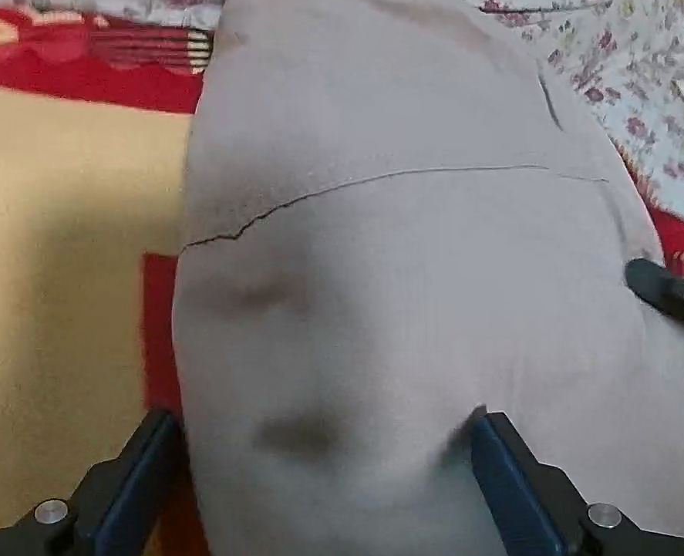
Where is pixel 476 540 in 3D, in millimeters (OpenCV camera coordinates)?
(31, 59, 93)

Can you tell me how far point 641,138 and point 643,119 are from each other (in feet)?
0.104

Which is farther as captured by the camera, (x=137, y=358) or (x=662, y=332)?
(x=662, y=332)

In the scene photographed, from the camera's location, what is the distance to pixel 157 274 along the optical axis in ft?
0.488

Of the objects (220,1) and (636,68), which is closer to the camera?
(220,1)

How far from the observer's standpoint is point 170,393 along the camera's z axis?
0.421 feet

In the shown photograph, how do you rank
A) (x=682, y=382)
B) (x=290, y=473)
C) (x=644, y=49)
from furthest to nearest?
(x=644, y=49)
(x=682, y=382)
(x=290, y=473)

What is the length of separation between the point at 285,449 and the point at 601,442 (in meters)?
0.112

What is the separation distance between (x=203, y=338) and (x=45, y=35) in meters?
0.213

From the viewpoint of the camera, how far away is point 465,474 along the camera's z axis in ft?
0.343

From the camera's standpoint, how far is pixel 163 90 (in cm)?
21.7

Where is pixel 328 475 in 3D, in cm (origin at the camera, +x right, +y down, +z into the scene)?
(-0.3, 4.3, 9.8)

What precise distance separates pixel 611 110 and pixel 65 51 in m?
0.464

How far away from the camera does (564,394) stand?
0.458 ft

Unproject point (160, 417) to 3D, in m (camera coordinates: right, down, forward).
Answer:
(-0.043, 0.032, 0.102)

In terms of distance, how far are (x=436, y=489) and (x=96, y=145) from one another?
0.174 meters

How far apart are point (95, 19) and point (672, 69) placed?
67.8 cm

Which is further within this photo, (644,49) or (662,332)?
(644,49)

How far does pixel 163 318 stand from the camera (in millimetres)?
141

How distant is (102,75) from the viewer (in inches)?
8.09

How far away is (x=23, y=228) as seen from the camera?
13.3 cm

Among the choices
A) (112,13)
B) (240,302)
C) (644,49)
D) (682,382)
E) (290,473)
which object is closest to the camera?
(290,473)

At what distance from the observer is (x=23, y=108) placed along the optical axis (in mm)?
166
